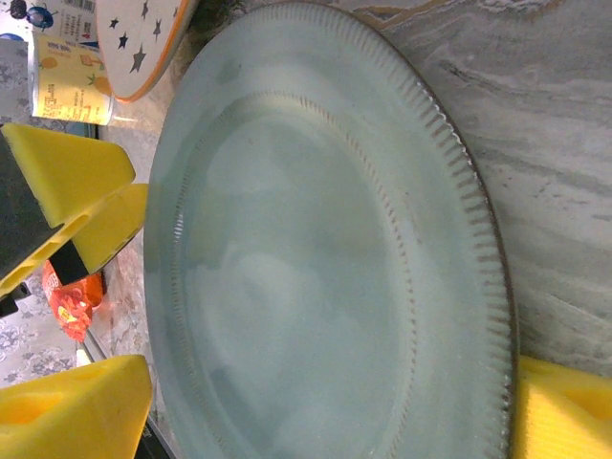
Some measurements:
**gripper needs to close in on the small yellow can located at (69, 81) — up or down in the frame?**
Up.

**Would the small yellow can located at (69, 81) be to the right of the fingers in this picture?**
No.

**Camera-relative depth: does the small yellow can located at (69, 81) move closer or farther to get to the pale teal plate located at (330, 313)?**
Closer.

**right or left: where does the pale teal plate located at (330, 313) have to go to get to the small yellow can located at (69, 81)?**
Left.

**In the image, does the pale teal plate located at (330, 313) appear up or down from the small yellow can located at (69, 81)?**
Down.

